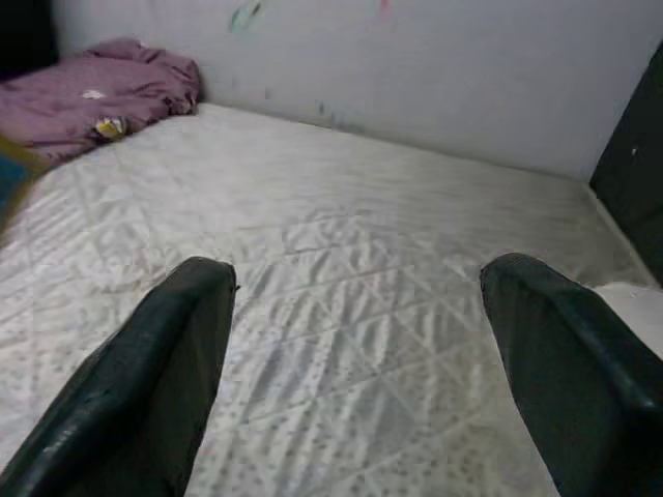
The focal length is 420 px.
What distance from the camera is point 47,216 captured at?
2.458 feet

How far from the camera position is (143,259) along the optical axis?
2.227 ft

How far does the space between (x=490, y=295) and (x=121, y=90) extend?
136.7 cm

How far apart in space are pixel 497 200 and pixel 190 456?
41.46 inches

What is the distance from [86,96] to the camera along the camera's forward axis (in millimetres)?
1161

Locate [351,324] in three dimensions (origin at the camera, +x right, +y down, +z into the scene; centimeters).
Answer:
(2.8, 11.8, 61.2)

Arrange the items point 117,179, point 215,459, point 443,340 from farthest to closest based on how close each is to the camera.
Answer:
point 117,179, point 443,340, point 215,459

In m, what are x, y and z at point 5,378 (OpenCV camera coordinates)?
(-0.369, 0.153, 0.473)

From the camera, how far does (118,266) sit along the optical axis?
65.7 cm

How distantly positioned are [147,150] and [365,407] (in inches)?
32.93

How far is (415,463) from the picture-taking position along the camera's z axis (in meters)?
0.450

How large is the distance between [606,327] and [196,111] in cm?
138.9

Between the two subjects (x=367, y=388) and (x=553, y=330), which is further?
(x=367, y=388)

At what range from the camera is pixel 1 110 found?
105.0 centimetres

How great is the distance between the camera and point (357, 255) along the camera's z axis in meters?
0.760

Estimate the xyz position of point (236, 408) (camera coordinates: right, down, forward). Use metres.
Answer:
(-0.109, 0.188, 0.476)

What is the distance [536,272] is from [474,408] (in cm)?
49.5

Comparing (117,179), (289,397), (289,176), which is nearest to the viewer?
(289,397)

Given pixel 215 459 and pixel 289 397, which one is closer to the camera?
pixel 215 459

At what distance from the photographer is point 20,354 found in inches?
19.75

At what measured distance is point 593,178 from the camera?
1168 millimetres

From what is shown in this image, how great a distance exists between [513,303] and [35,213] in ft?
2.879

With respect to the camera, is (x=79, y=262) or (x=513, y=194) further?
(x=513, y=194)
